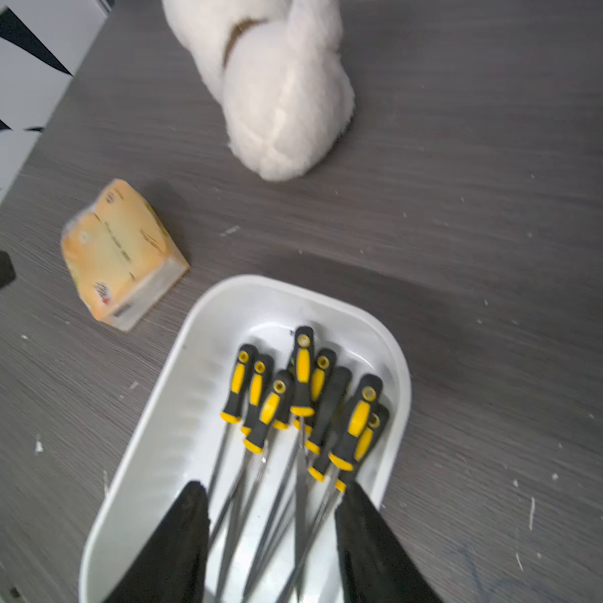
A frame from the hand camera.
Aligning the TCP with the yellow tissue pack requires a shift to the left.
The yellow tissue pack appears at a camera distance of 0.332 m.
